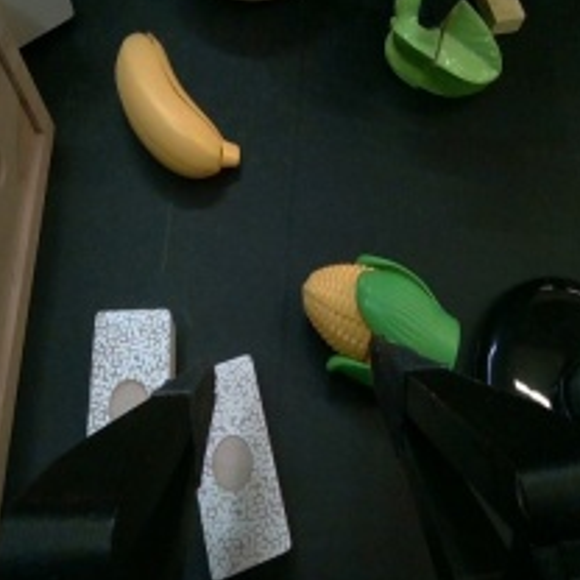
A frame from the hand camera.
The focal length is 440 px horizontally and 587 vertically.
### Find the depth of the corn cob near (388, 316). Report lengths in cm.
18.2

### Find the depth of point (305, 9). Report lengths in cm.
26.4

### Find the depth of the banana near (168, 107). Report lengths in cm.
20.9

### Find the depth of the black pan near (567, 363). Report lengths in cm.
20.3

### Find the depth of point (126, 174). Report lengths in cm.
22.2

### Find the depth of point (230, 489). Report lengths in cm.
17.4

